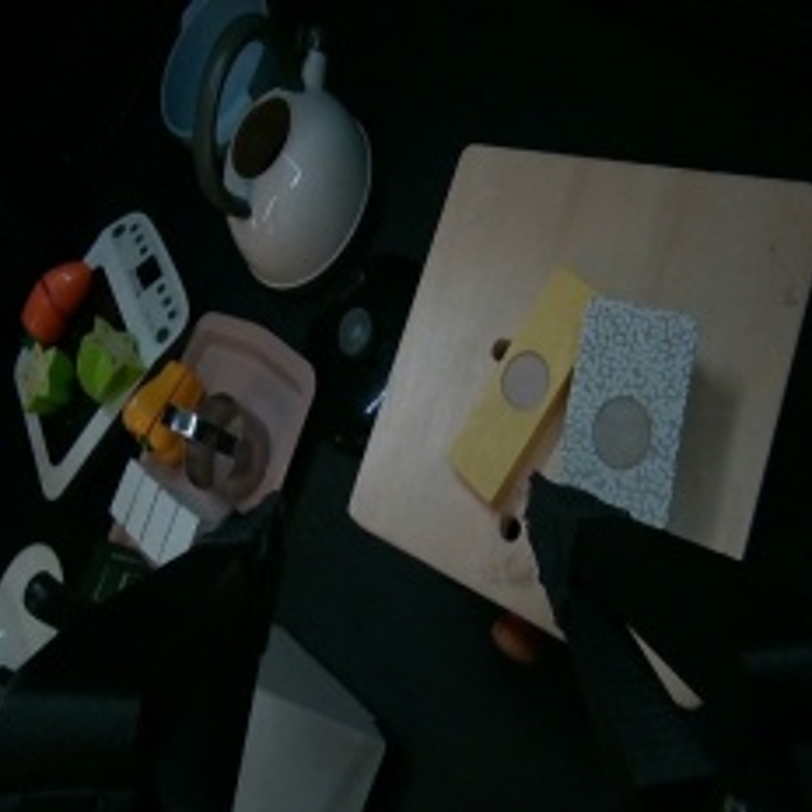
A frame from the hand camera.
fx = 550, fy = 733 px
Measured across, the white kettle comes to 11.2 cm.
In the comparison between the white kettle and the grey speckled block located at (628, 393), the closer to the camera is the grey speckled block.
